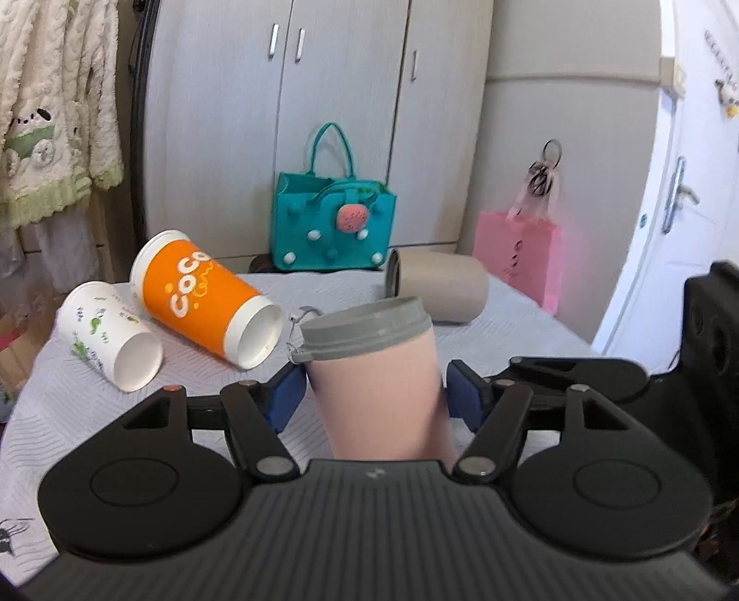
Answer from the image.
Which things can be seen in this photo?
There are several cups, a teal bag, a pink bag, a cloth-covered table, cabinets, a door, hanging clothes and a black gripper.
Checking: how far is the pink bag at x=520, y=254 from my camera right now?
About 929 mm
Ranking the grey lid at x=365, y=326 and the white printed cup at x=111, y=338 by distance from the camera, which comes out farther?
The white printed cup
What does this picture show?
A black gripper reaches over a cloth-covered table with cups lying on it and a teal bag at the back, in a room with pale cabinets and a white door.
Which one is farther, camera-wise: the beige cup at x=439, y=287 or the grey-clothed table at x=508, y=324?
The grey-clothed table
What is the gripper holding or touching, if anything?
A pink cup with a grey rim
